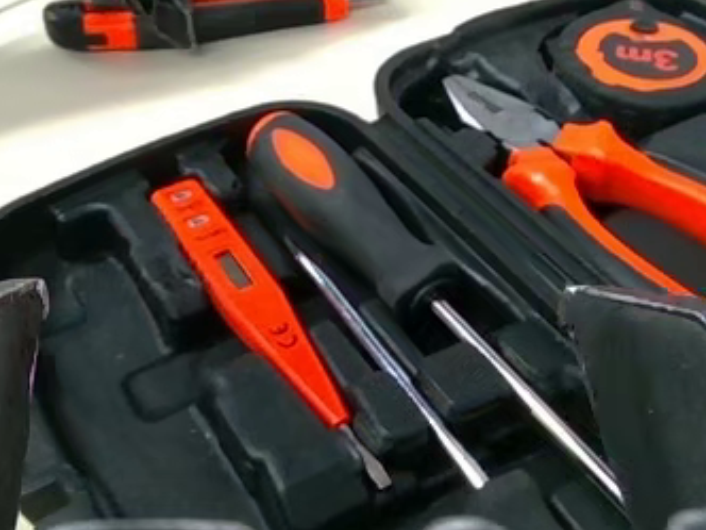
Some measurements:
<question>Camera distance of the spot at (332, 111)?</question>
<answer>around 281 mm</answer>
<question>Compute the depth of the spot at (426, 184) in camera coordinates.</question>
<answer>around 257 mm</answer>
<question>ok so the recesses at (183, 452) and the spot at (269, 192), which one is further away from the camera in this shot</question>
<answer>the spot at (269, 192)</answer>
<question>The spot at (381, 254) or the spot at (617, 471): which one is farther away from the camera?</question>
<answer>the spot at (381, 254)</answer>
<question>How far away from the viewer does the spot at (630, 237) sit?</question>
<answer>around 251 mm</answer>
